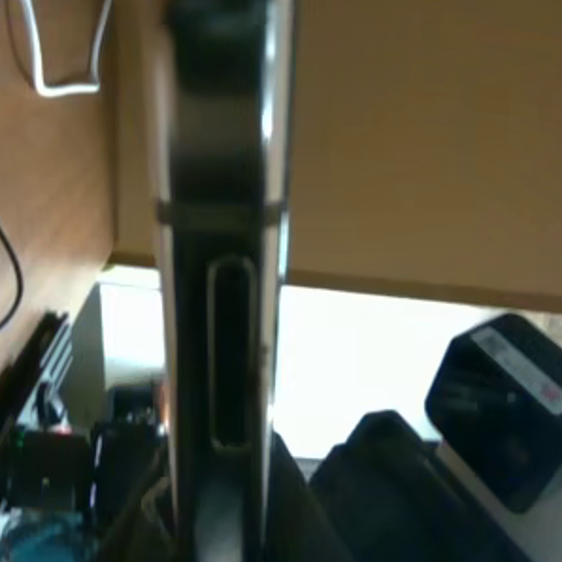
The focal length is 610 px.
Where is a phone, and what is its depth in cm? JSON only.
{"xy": [227, 187], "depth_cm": 5.2}
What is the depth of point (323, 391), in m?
2.442
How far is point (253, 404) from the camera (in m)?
0.060
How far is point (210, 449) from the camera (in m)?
0.060
